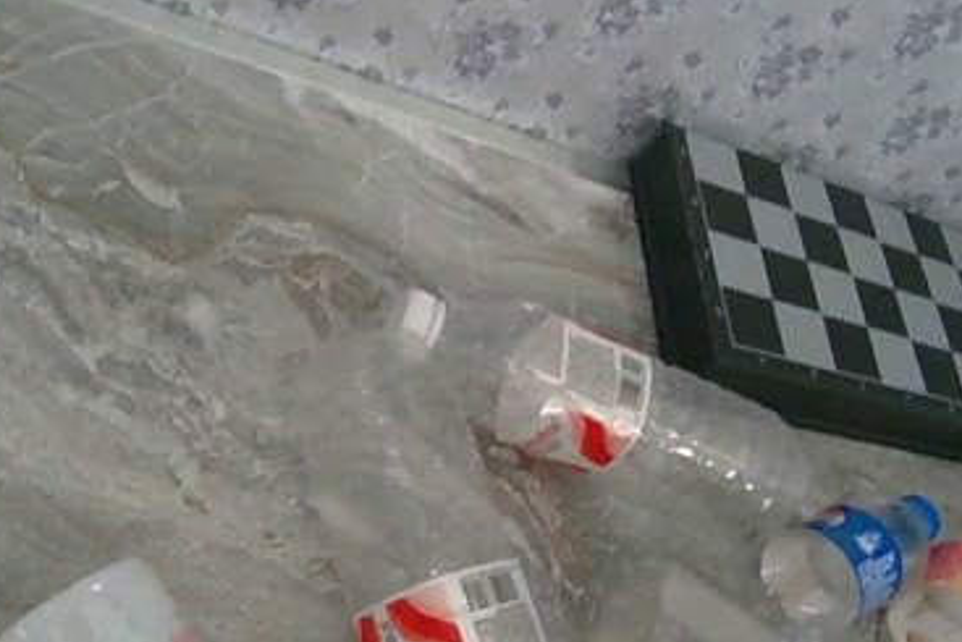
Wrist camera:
Is the blue-capped bottle too wide for a parallel gripper with a 0.023 metres stroke?
(A) No
(B) Yes
Answer: (B)
Does the blue-capped bottle have to shift right or left so it's in the horizontal middle of the photo?
(A) left
(B) right
Answer: (A)
